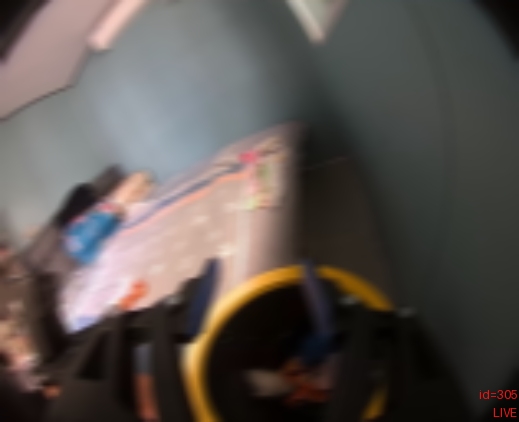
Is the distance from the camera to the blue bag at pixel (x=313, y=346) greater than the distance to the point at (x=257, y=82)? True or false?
False.

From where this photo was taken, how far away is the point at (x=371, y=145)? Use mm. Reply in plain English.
The estimated depth of the point at (x=371, y=145) from the camera is 486 millimetres.

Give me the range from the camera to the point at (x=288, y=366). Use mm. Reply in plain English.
From the viewpoint of this photo, the point at (x=288, y=366) is 319 millimetres away.

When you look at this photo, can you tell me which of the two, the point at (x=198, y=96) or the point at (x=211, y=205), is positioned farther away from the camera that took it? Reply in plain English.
Out of the point at (x=198, y=96) and the point at (x=211, y=205), the one further from the camera is the point at (x=198, y=96).

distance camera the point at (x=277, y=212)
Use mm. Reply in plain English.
Measured from the camera, the point at (x=277, y=212) is 619 millimetres away.

